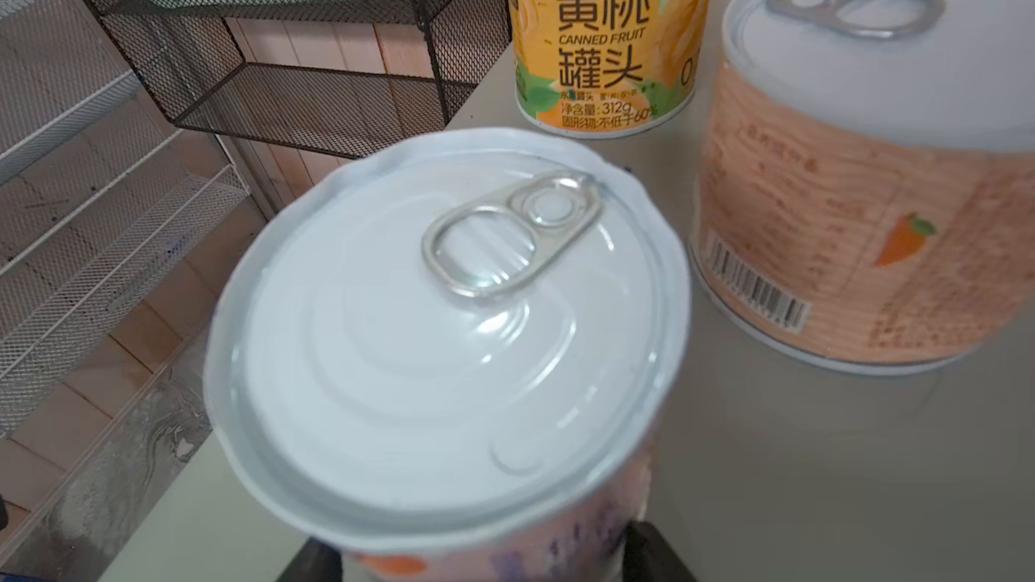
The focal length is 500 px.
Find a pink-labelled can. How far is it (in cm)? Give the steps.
Location: (445, 349)
Edges: (216, 314), (653, 423)
Apparent span = √((653 - 216)² + (423 - 314)²) = 450 px
True span ≈ 7.0 cm
Distance from the camera = focal length × true span / apparent span = 500 × 7.0 / 450 = 7.8 cm
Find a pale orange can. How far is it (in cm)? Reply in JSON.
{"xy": [950, 86], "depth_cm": 8.6}
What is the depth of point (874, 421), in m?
0.11
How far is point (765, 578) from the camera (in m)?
0.10
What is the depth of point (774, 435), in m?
0.11
